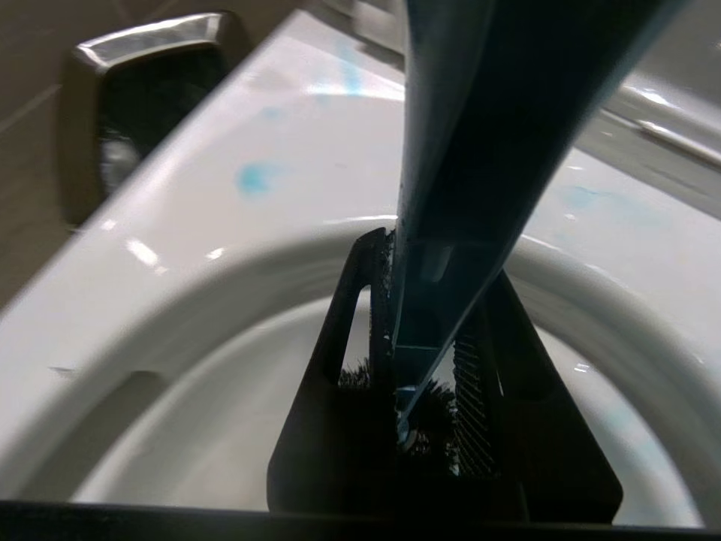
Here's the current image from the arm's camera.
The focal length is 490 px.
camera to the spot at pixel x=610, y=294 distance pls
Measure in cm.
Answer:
~18.6 centimeters
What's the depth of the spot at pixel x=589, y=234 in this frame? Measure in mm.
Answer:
~194 millimeters
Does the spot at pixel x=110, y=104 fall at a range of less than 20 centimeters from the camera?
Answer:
No
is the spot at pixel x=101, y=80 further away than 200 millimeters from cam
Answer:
Yes
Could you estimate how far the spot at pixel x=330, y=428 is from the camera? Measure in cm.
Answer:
~7.8 centimeters
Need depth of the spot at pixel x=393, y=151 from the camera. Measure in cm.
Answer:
~21.8 centimeters
